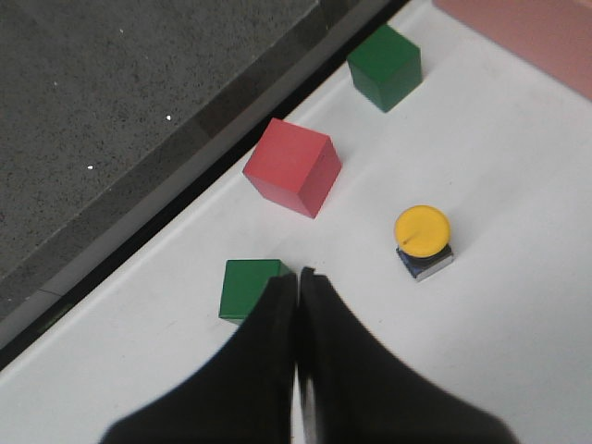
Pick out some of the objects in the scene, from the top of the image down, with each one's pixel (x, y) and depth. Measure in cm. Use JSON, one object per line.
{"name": "green cube", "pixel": [386, 67], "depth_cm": 41.4}
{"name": "red cube", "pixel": [295, 167], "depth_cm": 39.0}
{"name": "yellow cylinder", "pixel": [421, 231], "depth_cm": 31.9}
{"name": "dark blue cube", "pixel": [420, 268], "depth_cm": 35.9}
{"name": "green cube", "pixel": [245, 281], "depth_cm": 37.3}

